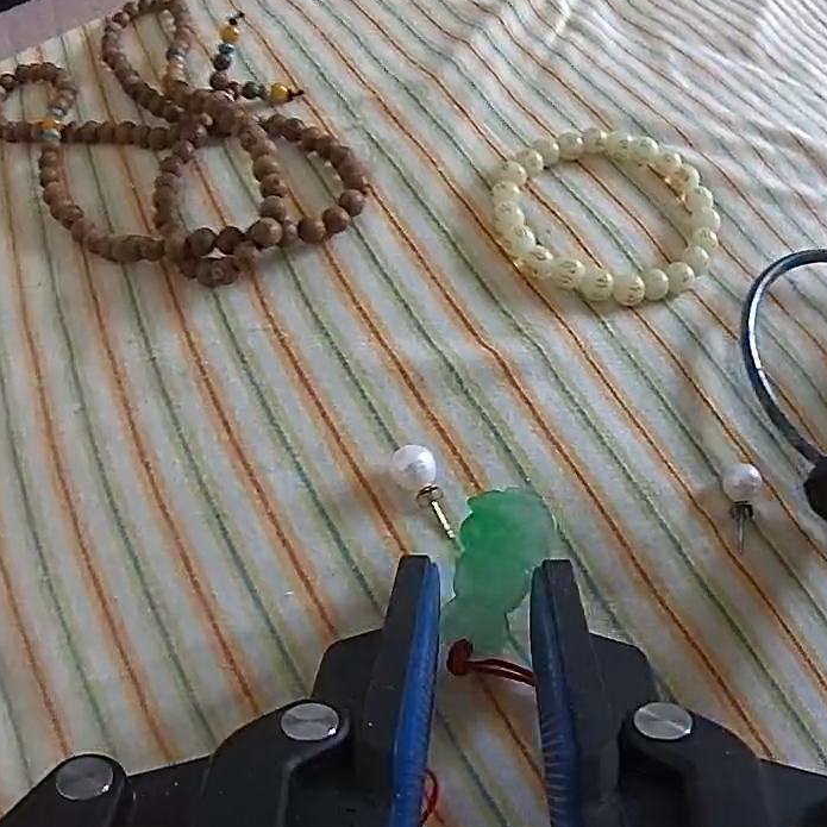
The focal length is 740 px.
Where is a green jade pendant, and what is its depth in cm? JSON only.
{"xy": [502, 556], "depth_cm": 11.8}
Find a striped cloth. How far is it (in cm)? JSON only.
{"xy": [0, 478], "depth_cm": 13.3}
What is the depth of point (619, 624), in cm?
13.0
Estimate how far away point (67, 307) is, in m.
0.157
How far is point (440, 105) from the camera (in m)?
0.201
